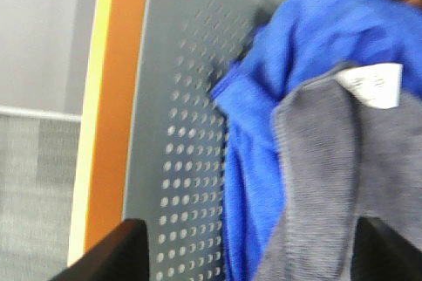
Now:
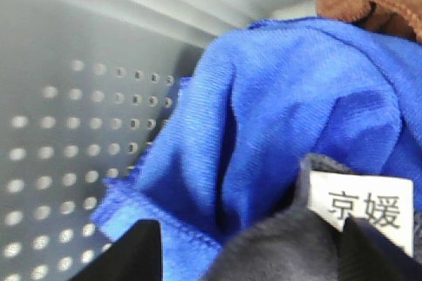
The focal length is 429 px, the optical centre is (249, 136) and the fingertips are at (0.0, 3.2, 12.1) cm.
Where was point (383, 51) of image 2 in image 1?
[389, 7]
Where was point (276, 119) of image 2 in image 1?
[323, 43]
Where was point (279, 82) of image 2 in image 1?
[326, 22]
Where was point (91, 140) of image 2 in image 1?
[212, 48]
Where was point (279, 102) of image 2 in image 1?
[325, 34]
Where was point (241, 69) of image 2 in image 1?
[302, 15]
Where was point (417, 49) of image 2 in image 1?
[410, 8]
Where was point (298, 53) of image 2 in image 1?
[337, 6]
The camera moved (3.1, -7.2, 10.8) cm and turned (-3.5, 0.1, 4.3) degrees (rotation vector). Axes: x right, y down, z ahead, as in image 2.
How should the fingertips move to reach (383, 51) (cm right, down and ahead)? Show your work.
In image 1: (389, 7)
Lens distortion: small
Without the rotation = (389, 7) rotated by (3.5, -0.1, -4.3) degrees = (380, -32)
Parallax in y = -32 - 51 = -83 px
Pixels from centre = -32 - 136 = -168 px
Depth = (focal length * move down - pixels from centre * move ahead) / parallax = (429 * (-7.2) - (-168) * 10.8) / (-83) = (-3088.8 - (-1814.4)) / (-83) = -1274.4 / (-83) = 15.4 cm
Right of the camera = (x - centre x) * depth / focal length = (383 - 249) * 15.4 / 429 = 4.8 cm
Down from the camera = (y - centre y) * depth / focal length = (51 - 136) * 15.4 / 429 = -3.1 cm
From the fingertips = (right, down, depth) - fingertips = (4.8, -3.1, 15.4) - (0.0, 3.2, 12.1) = (4.8, -6.3, 3.3) cm
Is that point where the fingertips would close? no
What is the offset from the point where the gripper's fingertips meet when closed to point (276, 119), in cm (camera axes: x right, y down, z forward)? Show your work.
In image 1: (323, 43)
Lens distortion: small
Without the rotation = (323, 43) rotated by (3.5, -0.1, -4.3) degrees = (315, 10)
Parallax in y = 10 - 119 = -109 px
Pixels from centre = 10 - 136 = -126 px
Depth = (focal length * move down - pixels from centre * move ahead) / parallax = (429 * (-7.2) - (-126) * 10.8) / (-109) = (-3088.8 - (-1360.8)) / (-109) = -1728 / (-109) = 15.9 cm
Right of the camera = (x - centre x) * depth / focal length = (276 - 249) * 15.9 / 429 = 1.0 cm
Down from the camera = (y - centre y) * depth / focal length = (119 - 136) * 15.9 / 429 = -0.6 cm
From the fingertips = (right, down, depth) - fingertips = (1.0, -0.6, 15.9) - (0.0, 3.2, 12.1) = (1.0, -3.8, 3.8) cm
Is that point where the fingertips would close? no
